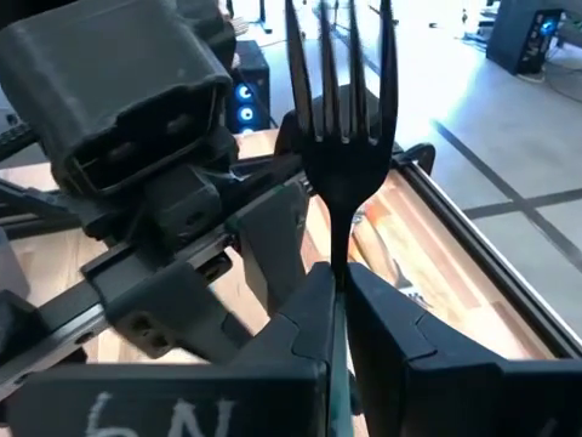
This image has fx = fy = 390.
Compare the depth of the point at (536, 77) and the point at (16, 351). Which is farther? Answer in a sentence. The point at (536, 77) is farther.
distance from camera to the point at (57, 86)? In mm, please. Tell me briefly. Close to 101 millimetres.
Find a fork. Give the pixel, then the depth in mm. (343, 165), 95 millimetres
